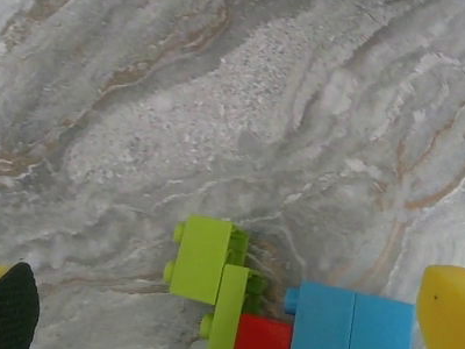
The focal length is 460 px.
Q: sideways offset the blue block at (305, 346) vs gripper
(in centimetres) No need to be exact. Answer in JSON. Count right as positive.
A: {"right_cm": 3}
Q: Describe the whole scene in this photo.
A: Toy building blocks in lime green, red and blue sit along the bottom of the view on a grey marbled surface with white and brown veins. A dark object shows at the left edge and a yellow one at the right edge. Most of the surface above the blocks is empty.
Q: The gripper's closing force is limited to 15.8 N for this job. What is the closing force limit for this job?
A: 15.8 N
Q: Would the jaws have to travel up or down in the wrist-cam image to be aimed directly at the blue block at (305, 346)? Answer in JSON.
A: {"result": "down"}
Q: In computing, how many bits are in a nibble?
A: Four bits
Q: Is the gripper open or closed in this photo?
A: Open
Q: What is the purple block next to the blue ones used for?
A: There is no purple block; the block beside the blue ones is red.
